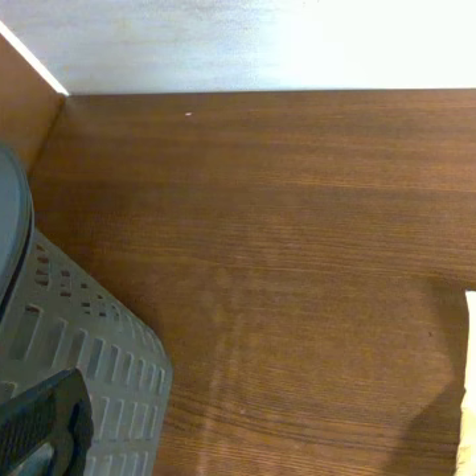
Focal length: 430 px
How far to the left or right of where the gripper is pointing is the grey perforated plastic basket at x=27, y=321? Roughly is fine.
left: 5 inches
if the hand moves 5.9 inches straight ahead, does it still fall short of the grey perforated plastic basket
no
